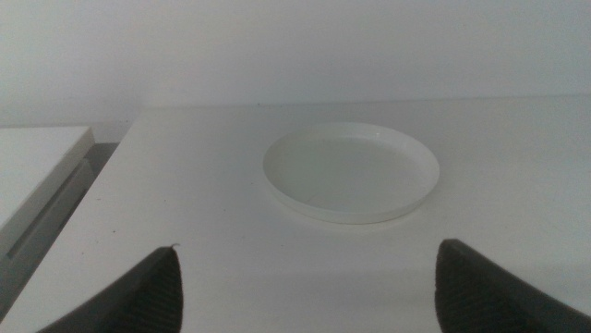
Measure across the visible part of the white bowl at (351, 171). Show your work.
Actual span ~ 17.9 cm
Edges: (264, 173), (440, 173)
Span in the image = 440 - 264 = 176 px
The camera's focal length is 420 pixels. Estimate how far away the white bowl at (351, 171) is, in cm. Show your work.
Depth = focal length * actual span / span in the image = 420 * 17.9 / 176 = 42.7 cm
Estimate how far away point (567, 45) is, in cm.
60.2
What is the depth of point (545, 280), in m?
0.322
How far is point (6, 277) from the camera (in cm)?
38.0
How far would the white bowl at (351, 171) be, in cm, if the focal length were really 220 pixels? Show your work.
Depth = focal length * actual span / span in the image = 220 * 17.9 / 176 = 22.4 cm
